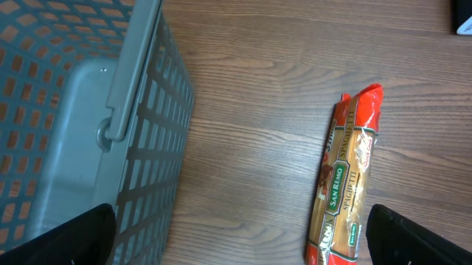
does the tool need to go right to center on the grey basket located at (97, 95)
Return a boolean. False
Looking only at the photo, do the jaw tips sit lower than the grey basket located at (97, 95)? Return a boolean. True
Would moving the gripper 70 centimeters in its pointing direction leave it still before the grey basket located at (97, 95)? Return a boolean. False
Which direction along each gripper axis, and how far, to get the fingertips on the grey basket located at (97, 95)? 26.1 centimeters left; 5.9 centimeters down; 35.8 centimeters forward
